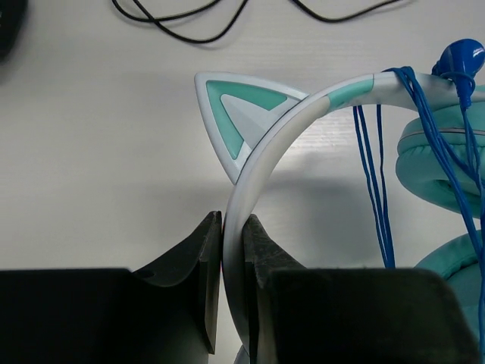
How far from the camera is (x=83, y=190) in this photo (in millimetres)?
236

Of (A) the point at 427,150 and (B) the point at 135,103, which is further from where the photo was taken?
(B) the point at 135,103

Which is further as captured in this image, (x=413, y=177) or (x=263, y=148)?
(x=413, y=177)

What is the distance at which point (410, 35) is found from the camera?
280mm

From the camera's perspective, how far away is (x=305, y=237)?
0.249m

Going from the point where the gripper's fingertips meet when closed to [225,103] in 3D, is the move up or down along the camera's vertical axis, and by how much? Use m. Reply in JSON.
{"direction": "up", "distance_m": 0.052}

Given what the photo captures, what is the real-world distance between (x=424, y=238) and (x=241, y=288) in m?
0.211

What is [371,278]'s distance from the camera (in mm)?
33

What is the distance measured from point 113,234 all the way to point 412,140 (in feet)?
0.709

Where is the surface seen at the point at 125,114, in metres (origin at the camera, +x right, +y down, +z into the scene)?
(-0.099, -0.060, 0.245)

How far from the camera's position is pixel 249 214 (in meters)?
0.127

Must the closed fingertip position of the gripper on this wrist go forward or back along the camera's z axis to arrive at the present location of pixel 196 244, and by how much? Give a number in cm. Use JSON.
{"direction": "back", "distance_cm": 4.8}

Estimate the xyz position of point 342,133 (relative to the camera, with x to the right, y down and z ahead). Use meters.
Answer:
(0.086, -0.046, 0.263)

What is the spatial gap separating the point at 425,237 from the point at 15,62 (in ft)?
1.239

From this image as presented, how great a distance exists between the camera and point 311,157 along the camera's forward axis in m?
0.257

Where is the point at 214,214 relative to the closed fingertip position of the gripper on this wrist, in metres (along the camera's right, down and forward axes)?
(-0.009, -0.003, -0.008)

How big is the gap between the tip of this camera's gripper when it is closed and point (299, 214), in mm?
114

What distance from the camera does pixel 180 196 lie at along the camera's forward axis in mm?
243

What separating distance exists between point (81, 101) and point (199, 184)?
0.120m

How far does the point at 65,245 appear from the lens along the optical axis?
0.230m

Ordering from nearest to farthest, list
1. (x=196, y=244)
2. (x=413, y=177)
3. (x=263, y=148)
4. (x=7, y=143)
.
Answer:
(x=196, y=244) < (x=263, y=148) < (x=413, y=177) < (x=7, y=143)

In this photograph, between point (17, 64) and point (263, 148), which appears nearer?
point (263, 148)

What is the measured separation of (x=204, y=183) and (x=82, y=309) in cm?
21.6

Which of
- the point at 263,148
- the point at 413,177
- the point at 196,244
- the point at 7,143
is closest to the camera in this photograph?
the point at 196,244

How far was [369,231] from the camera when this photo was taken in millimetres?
255

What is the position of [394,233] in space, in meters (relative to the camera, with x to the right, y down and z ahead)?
(0.131, 0.042, 0.257)
